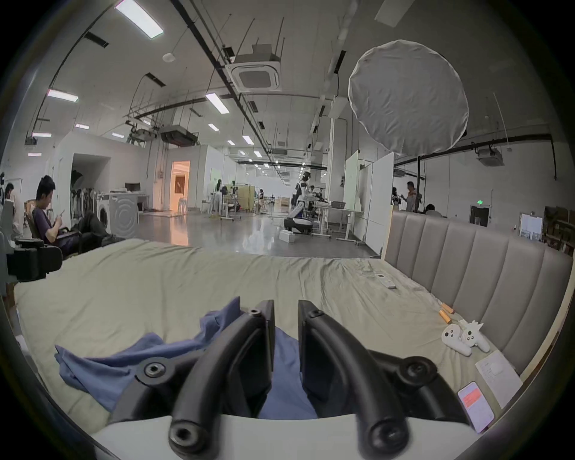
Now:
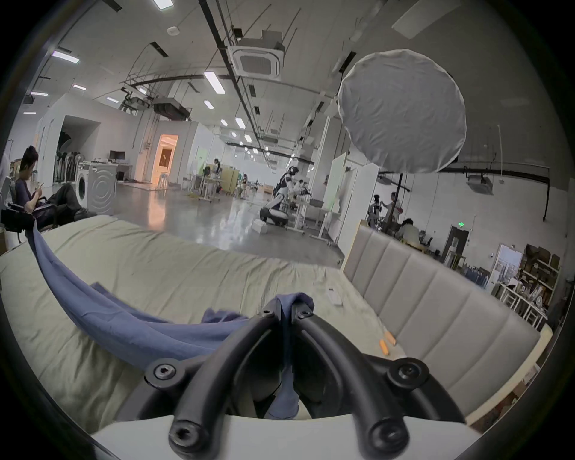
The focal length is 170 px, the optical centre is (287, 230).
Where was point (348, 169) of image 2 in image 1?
[362, 166]
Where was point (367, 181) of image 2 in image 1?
[383, 175]
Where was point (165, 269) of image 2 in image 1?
[215, 278]
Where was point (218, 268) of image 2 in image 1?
[268, 271]
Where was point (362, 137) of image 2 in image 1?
[378, 128]
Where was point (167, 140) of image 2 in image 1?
[179, 167]
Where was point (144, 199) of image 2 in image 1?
[165, 226]
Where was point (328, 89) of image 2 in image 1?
[327, 91]
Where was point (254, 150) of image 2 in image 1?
[265, 165]
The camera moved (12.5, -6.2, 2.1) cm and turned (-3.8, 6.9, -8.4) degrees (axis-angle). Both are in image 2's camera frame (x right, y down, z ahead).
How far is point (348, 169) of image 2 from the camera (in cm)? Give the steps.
Match in image 1: (362, 166)
Lens distortion: too large to triangulate
Estimated depth ≈ 402.1 cm
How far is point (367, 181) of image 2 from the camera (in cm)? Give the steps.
Match in image 1: (383, 175)
Lens distortion: too large to triangulate
Estimated depth ≈ 265.6 cm
